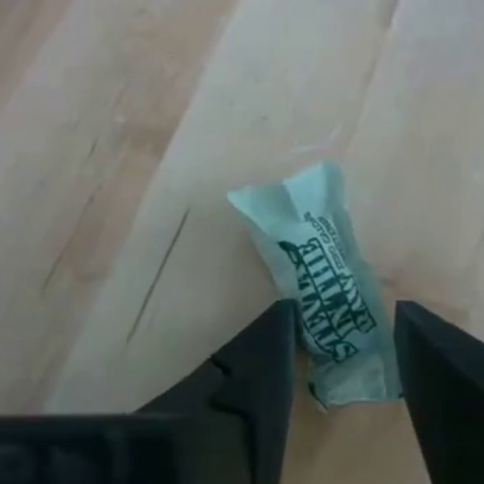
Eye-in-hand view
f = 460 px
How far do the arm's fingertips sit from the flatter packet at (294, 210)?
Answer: 31 millimeters
